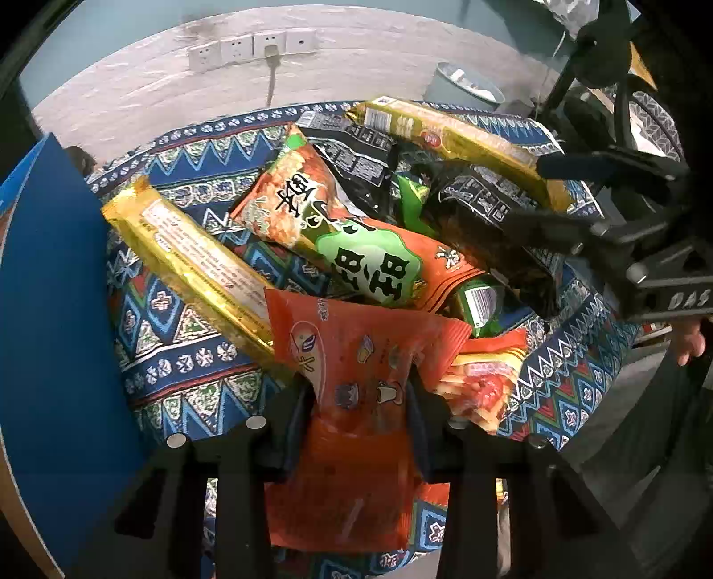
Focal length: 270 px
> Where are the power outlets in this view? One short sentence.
They're in a row on the pale, brick-textured wall at the back.
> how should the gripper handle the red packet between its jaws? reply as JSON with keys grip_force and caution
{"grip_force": "gentle", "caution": "soft plastic packet, avoid crushing or tearing it"}
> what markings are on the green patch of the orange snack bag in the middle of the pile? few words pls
black cartoon cat-like faces
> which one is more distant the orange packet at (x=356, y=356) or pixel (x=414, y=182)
pixel (x=414, y=182)
